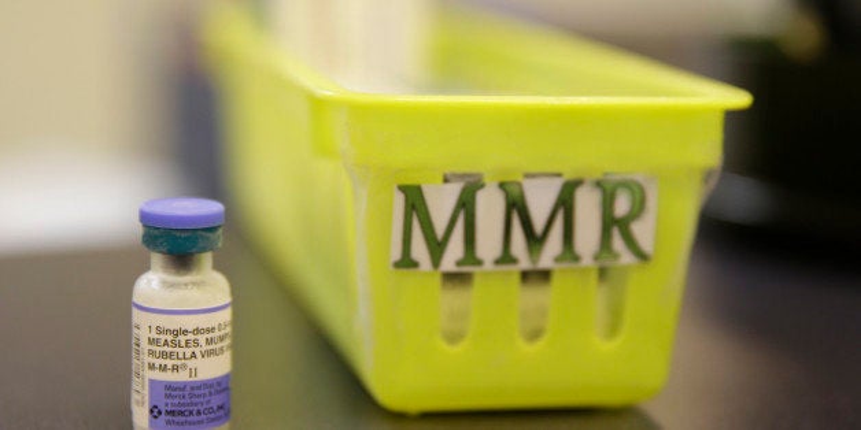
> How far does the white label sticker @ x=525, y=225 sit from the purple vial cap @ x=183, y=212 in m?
0.059
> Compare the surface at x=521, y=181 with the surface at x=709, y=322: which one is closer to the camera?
surface at x=521, y=181
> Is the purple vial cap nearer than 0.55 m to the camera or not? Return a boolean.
True
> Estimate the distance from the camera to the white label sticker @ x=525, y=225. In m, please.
0.296
